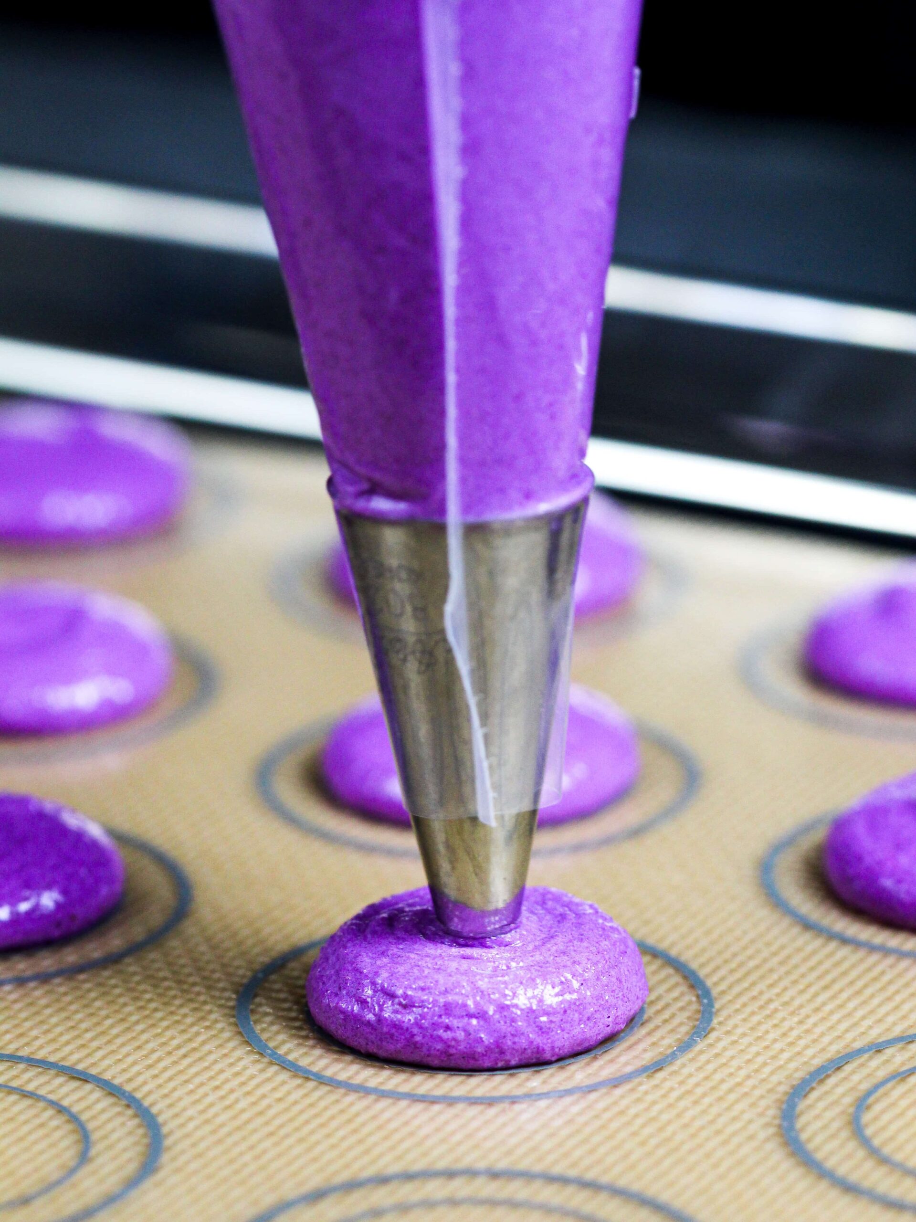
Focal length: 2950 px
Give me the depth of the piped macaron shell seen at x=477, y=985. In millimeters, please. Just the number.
336
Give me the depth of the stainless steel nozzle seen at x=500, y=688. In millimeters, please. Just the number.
325
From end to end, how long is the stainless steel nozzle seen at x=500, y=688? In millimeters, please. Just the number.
45
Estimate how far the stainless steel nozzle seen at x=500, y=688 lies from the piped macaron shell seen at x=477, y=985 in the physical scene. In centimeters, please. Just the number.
3.6
